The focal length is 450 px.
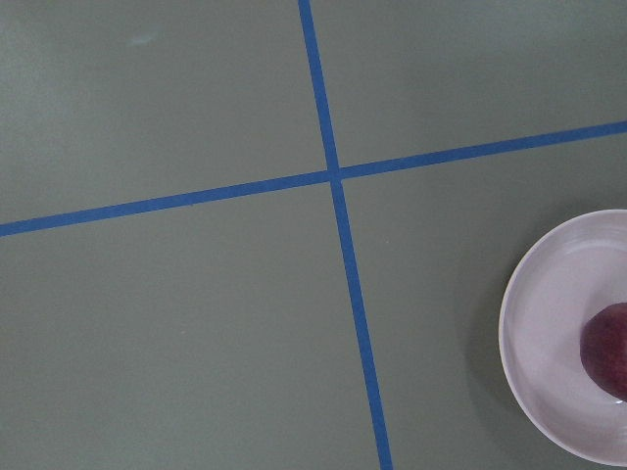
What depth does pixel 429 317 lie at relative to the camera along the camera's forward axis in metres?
0.379

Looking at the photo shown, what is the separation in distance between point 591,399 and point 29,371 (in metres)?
0.459

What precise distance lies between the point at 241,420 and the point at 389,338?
138mm

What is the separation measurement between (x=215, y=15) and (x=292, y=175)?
0.509 feet

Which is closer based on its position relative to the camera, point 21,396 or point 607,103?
point 21,396

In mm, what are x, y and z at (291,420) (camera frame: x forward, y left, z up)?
(371, 18, -150)

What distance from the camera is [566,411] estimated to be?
36.6cm

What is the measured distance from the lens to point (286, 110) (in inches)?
15.27

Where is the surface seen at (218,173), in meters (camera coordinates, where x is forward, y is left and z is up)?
(0.383, 0.080, 0.053)

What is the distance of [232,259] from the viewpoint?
1.242 ft

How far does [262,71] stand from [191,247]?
161 mm

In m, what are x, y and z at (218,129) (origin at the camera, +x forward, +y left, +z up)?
(0.386, 0.080, 0.091)

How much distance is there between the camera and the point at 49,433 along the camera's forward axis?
0.367m

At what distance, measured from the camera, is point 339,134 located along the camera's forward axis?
38.8 centimetres

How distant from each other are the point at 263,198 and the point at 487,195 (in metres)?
0.190

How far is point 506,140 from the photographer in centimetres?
39.0

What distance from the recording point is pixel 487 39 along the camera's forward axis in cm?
39.6

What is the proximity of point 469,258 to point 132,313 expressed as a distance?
0.931 feet

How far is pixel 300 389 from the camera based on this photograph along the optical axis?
0.373m
